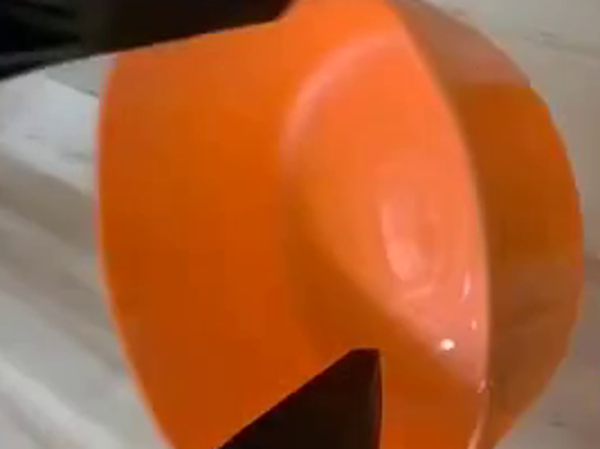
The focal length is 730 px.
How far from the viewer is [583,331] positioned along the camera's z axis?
10.81 inches

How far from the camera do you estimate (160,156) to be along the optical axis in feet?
0.614

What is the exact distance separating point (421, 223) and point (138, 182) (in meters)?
0.070

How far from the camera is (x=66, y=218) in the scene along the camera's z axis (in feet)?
1.597

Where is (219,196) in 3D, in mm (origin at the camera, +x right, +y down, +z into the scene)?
(-19, -7, 193)

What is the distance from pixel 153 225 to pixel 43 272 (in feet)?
1.081

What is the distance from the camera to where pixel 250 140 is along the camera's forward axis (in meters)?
0.189

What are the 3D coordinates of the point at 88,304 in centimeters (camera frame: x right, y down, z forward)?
(-12.2, 4.8, 46.4)

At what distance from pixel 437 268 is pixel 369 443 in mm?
79

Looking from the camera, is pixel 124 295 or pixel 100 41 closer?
pixel 100 41

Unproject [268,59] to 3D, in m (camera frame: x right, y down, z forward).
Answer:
(-0.006, -0.038, 0.176)

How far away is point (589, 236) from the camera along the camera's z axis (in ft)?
0.912

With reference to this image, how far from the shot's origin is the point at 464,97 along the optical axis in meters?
0.109

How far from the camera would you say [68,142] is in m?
0.493

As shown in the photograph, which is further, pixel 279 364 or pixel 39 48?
pixel 279 364

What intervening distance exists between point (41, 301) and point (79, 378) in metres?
0.060

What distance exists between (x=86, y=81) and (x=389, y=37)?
36.4 cm

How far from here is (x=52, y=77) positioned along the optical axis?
1.674 feet

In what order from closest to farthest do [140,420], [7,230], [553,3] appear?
[553,3]
[140,420]
[7,230]

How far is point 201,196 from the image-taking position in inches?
7.56

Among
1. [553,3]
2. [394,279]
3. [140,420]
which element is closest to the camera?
[394,279]

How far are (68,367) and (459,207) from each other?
0.369 meters
